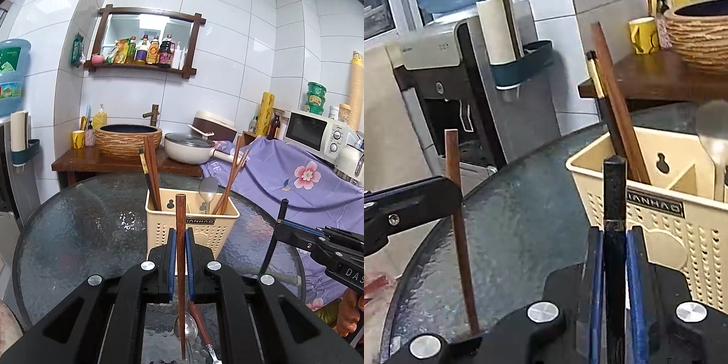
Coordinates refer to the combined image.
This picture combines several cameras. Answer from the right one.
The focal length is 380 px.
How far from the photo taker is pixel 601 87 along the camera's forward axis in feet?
0.987

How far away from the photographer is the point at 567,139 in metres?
0.721

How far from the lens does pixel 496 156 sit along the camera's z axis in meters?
1.082

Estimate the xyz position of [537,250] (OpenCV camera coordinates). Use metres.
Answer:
(-0.011, 0.084, 0.462)

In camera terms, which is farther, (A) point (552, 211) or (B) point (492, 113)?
(B) point (492, 113)

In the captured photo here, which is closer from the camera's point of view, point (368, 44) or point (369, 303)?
point (369, 303)

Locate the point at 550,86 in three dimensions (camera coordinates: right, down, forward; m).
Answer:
(0.012, -0.297, 1.168)

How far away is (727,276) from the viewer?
0.728 ft

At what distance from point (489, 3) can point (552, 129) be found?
48.0cm

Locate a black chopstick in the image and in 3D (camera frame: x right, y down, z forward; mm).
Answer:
(614,210), at (21, 9, 120)

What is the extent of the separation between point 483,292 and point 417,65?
0.849m

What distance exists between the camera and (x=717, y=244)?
8.33 inches

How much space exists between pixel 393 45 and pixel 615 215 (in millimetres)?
1185

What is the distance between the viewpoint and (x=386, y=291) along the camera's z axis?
634 mm

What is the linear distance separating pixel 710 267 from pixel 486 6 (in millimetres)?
827

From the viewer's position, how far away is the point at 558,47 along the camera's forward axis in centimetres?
106.8

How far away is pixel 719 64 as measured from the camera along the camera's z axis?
76.8 cm
